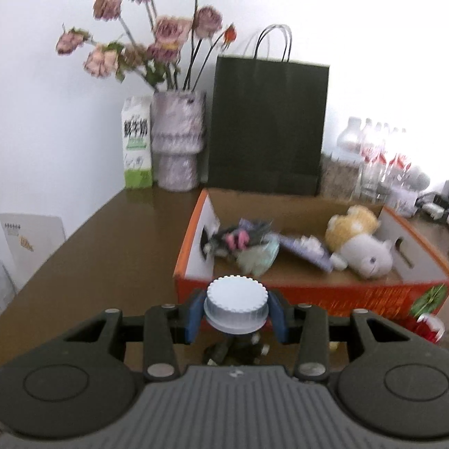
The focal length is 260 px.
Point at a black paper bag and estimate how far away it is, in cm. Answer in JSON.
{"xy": [267, 124], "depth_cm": 53.5}
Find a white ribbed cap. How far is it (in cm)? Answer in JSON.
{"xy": [236, 304], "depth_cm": 13.2}
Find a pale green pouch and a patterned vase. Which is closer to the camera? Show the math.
Pale green pouch: pixel (260, 254), depth ≈ 31.8 cm
Patterned vase: pixel (178, 140), depth ≈ 54.7 cm
Compare the depths: 31.8 < 54.7
Closer to the camera: pale green pouch
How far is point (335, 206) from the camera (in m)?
0.43
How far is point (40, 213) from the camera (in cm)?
79.0
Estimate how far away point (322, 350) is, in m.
0.07
